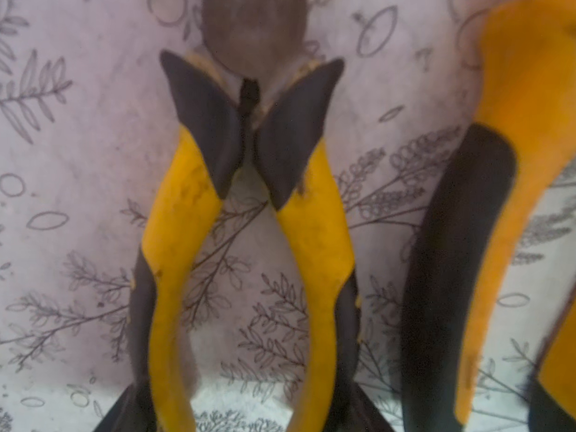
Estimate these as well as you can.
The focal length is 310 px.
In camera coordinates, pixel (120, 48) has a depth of 6.3 centimeters.
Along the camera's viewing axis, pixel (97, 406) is 9.4 centimeters out.
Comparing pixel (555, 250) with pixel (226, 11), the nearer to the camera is pixel (226, 11).
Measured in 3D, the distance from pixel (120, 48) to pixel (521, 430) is 15.3 centimeters.
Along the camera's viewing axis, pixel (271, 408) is 10.1 centimeters out.
